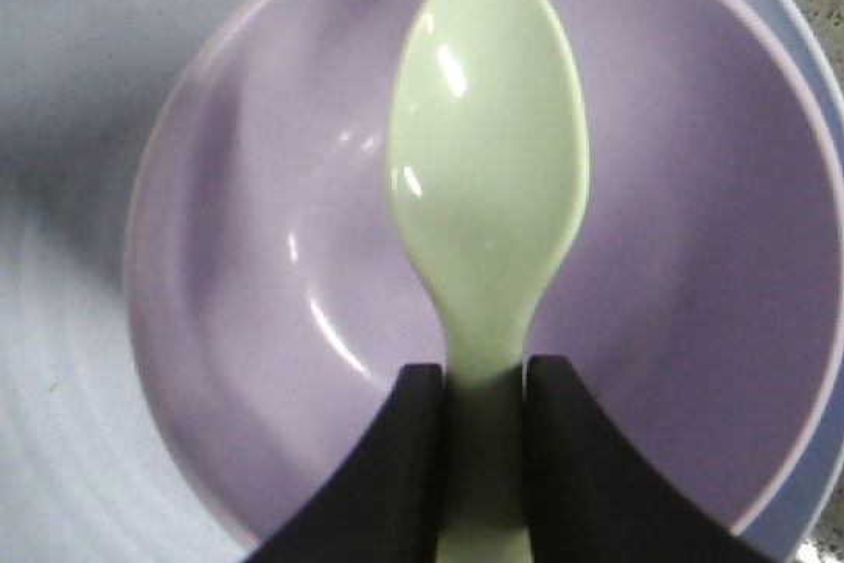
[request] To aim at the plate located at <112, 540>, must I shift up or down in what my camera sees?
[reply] down
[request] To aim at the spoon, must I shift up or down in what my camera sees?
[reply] up
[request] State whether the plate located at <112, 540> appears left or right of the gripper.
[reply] left
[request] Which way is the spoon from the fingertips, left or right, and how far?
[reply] right: 0.001 m
